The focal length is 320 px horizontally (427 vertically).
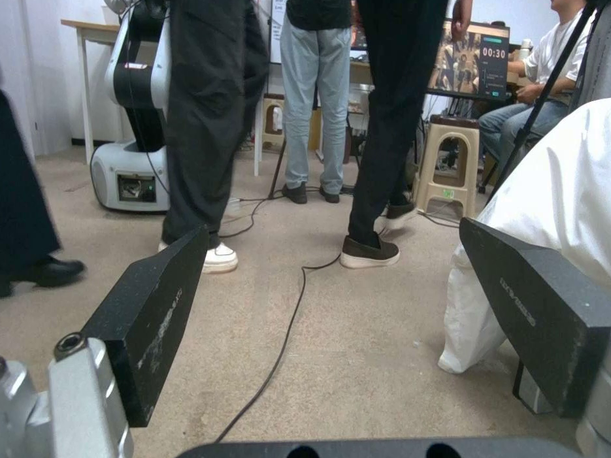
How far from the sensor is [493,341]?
0.773 m

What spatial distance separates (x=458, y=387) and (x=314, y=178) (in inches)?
67.61

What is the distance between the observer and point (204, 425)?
643 millimetres

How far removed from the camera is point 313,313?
3.252 feet

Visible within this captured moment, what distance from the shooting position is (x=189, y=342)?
837 mm

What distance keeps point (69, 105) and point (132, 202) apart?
5.572 ft

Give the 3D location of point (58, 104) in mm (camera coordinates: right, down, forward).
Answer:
(-1948, -739, 2488)

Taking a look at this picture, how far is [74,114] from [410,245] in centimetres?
277.7

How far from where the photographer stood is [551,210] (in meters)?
0.571

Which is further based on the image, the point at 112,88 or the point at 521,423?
the point at 112,88

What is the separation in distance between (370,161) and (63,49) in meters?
2.665

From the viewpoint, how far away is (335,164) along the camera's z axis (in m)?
1.958

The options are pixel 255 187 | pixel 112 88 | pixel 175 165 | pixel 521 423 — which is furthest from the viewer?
pixel 255 187

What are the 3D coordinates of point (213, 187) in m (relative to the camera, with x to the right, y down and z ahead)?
(-0.317, -0.109, 1.091)

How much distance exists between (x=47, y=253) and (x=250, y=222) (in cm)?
79.7

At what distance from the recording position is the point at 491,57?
1.955 m

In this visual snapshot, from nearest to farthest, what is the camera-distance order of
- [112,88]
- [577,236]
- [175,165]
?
[577,236] → [175,165] → [112,88]

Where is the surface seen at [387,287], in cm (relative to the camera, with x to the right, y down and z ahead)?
(30.5, 16.1, 116.5)

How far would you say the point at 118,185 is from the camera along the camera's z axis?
1.487m

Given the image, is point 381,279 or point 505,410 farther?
point 381,279

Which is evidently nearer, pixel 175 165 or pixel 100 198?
pixel 175 165

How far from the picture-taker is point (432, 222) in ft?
5.903

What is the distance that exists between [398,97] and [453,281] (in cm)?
54.1
